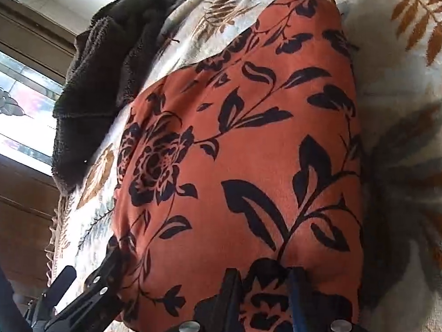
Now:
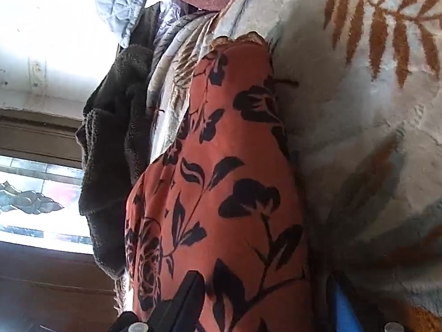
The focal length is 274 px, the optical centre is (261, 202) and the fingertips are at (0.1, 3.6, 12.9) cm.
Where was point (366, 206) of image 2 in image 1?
[410, 142]
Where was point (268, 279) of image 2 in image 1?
[347, 165]
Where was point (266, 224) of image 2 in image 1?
[348, 123]
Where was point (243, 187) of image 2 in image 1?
[332, 90]
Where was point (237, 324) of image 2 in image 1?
[320, 195]
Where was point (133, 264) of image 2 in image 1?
[128, 158]
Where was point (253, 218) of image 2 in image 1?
[340, 114]
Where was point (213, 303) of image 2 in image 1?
[294, 173]
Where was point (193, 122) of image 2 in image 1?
[259, 40]
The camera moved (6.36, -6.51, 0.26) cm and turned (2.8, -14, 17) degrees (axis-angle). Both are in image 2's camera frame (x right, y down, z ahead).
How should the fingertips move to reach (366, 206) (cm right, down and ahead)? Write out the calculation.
Match in image 1: (410, 142)
Lens distortion: too large to triangulate
Estimated depth ~ 12.6 cm
Right of the camera ~ 5.1 cm
Down from the camera ~ 0.2 cm
Offset = (right, down, depth) - fingertips = (5.1, 0.2, 12.6) - (0.1, 3.6, 12.9) = (5.0, -3.4, -0.3) cm
Would closing now pinch that exact spot? no
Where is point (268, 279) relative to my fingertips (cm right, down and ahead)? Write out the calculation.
Match in image 1: (347, 165)
Lens distortion: small
Corrected for the turn = (347, 165) rotated by (-2.8, 14, -17) degrees = (411, 139)
Shift in x = 411 - 268 = 143 px
Pixels from centre = 411 - 261 = 150 px
Depth = (focal length * move right - pixels from centre * move ahead) / shift = (274 * 6.36 - 150 * 0.26) / 143 = (1742.64 - 39) / 143 = 1703.64 / 143 = 11.9 cm
Right of the camera = (x - centre x) * depth / focal length = (268 - 261) * 11.9 / 274 = 0.3 cm
Down from the camera = (y - centre y) * depth / focal length = (279 - 202) * 11.9 / 274 = 3.3 cm
Offset = (right, down, depth) - fingertips = (0.3, 3.3, 11.9) - (0.1, 3.6, 12.9) = (0.2, -0.3, -1.0) cm
Would closing now pinch that exact spot? yes
